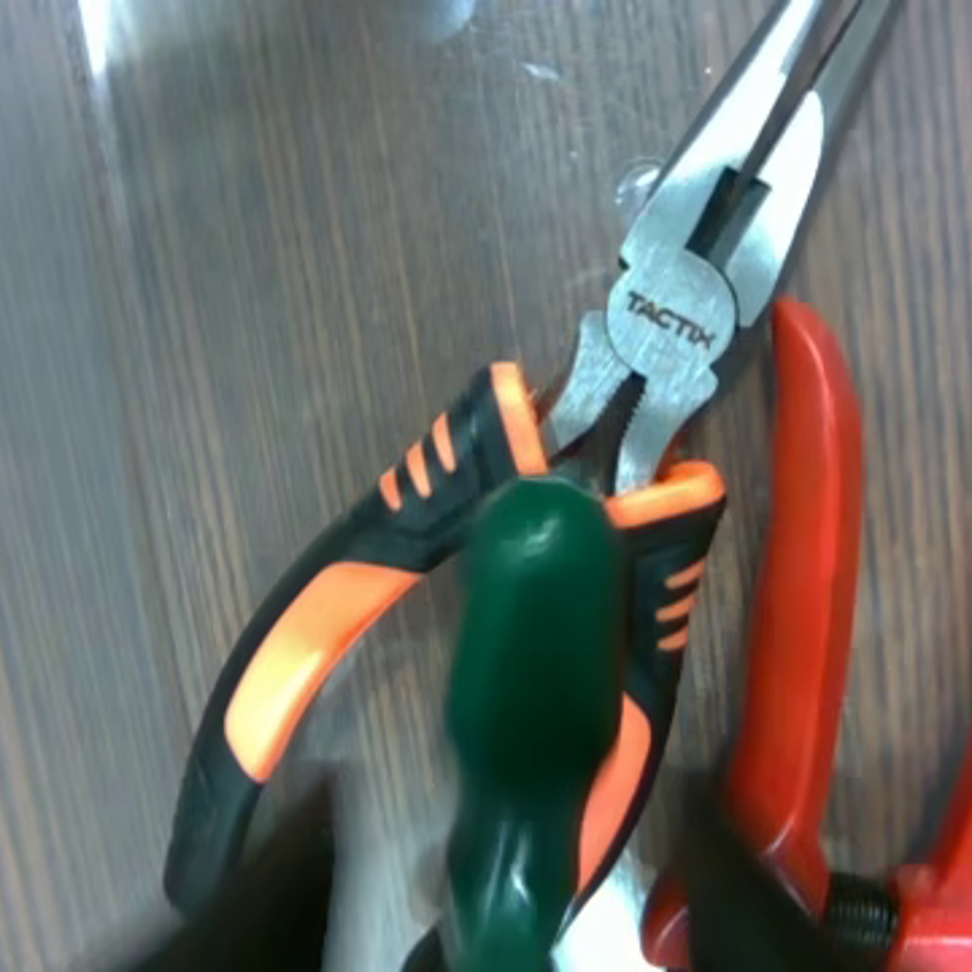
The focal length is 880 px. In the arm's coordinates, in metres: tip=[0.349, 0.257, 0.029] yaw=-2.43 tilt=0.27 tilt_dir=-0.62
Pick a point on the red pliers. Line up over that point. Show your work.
Red pliers: pixel (957, 916)
Spot straight below the gripper: (507, 795)
Error right in the image ≈ 0.059 m
Error up in the image ≈ -0.028 m
Image right, in the arm's axes = (cos(yaw), sin(yaw)) = (cos(-2.43), sin(-2.43)) = (-0.757, -0.653)
Image up, in the arm's axes = (-sin(yaw), cos(yaw)) = (0.653, -0.757)
Move = error right * image right + error up * image up = 0.059 * (-0.757, -0.653) + (-0.028) * (0.653, -0.757) = (-0.063, -0.017) m
New position = tip + move = (0.349, 0.257) + (-0.063, -0.017) = (0.286, 0.240) m
Distance to move = sqrt((-0.063)^2 + (-0.017)^2) = 0.065 m
Lined up before the move (within 0.02 m)? 0.065 >= 0.02, so no
